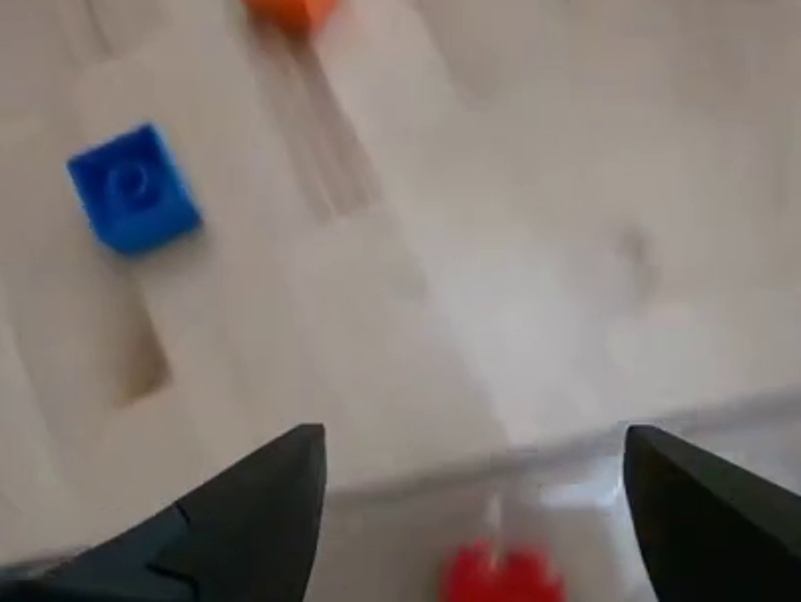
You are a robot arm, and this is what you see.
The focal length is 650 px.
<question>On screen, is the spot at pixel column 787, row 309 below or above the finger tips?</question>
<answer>above</answer>
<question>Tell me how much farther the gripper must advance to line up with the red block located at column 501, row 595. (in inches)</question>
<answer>roughly 1.7in</answer>
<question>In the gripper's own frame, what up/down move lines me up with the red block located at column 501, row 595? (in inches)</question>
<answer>2.8in down</answer>
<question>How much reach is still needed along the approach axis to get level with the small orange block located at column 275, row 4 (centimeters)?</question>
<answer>roughly 17.3cm</answer>
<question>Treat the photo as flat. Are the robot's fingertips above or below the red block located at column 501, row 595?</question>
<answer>above</answer>
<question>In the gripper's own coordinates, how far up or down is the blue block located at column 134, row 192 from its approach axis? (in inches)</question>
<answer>1.0in up</answer>
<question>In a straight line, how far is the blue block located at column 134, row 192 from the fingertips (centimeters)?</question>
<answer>roughly 16.5cm</answer>
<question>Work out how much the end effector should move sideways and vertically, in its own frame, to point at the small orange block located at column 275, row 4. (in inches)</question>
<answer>2.5in to the left / 3.4in up</answer>
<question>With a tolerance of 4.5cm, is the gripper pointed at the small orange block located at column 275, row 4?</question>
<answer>no</answer>
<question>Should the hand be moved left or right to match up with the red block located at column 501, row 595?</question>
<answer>right</answer>
